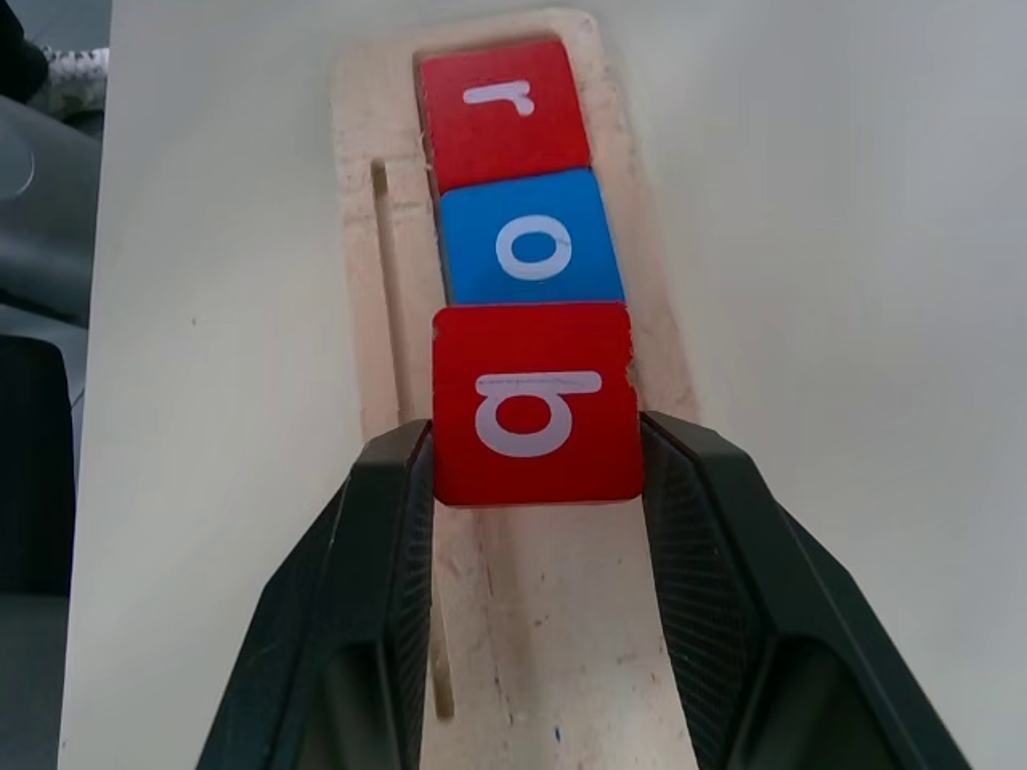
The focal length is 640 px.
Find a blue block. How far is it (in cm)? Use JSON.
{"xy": [522, 239], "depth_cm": 12.2}
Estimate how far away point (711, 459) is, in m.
0.075
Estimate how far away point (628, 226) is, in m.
0.126
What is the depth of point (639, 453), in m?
0.095
